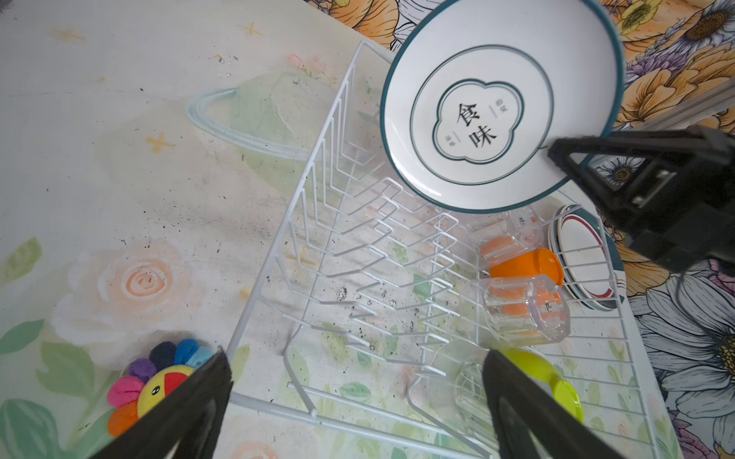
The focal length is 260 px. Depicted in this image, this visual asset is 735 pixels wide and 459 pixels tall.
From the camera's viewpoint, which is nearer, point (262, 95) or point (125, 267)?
point (125, 267)

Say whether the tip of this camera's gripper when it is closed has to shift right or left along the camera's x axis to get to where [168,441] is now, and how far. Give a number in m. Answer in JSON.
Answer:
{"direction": "left", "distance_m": 0.046}

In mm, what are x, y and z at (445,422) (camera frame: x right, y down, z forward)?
(103, 223, 305)

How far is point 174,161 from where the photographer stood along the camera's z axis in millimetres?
268

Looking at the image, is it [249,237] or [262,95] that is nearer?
[249,237]

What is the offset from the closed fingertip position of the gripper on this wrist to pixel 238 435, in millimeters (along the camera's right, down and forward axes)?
(-100, 119, 124)

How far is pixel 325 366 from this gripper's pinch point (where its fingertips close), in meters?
0.198

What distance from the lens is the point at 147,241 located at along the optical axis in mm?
235

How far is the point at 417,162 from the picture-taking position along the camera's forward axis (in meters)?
0.262

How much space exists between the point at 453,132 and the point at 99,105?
347 millimetres

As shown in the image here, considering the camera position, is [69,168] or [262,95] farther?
[262,95]

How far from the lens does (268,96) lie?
1.141ft

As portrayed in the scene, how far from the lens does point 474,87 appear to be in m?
0.226

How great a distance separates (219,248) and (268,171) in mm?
102

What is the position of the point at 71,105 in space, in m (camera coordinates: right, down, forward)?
(-0.272, -0.102, 0.244)

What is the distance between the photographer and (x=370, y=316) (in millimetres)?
307

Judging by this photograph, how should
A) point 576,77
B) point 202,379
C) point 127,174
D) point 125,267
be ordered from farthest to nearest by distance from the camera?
point 127,174
point 125,267
point 576,77
point 202,379

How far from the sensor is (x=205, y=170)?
0.916ft

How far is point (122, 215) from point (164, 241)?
40mm

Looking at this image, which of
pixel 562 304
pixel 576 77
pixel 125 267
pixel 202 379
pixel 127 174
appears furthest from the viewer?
pixel 562 304

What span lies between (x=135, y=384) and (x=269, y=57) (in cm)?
38.2

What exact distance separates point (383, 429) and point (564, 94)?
339 millimetres

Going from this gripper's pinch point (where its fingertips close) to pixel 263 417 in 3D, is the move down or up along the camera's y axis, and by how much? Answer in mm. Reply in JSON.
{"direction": "down", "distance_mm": 113}

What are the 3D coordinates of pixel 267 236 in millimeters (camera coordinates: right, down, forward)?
(-100, 16, 285)

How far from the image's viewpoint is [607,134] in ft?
0.667

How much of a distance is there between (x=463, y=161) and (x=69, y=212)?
352mm

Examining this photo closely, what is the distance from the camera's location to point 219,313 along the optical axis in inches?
9.47
